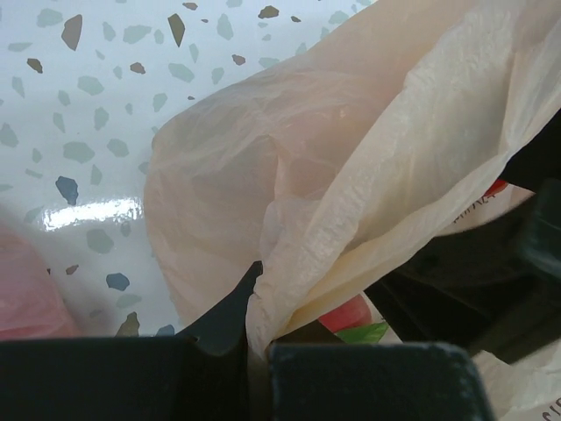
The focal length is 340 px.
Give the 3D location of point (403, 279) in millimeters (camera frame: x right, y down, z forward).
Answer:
(47, 26, 135)

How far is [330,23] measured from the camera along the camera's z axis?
303 millimetres

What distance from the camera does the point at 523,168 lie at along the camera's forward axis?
0.174 m

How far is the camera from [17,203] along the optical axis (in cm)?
22.9

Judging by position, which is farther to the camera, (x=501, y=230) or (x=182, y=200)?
(x=182, y=200)

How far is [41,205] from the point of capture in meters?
0.233

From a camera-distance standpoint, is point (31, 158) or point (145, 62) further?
point (145, 62)

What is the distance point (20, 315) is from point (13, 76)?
16.9 cm

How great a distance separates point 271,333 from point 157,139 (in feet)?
0.710

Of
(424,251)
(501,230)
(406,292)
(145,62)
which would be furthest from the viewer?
(145,62)

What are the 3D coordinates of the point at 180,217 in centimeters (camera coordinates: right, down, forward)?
(-7.0, 0.2, 22.6)

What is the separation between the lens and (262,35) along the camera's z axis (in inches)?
11.23

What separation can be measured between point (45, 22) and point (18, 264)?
0.574 feet

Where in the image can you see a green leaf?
(364,333)

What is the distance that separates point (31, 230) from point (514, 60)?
277 millimetres

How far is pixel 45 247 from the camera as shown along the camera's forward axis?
23.1cm

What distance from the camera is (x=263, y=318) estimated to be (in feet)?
0.249

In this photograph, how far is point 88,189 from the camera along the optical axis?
0.241m
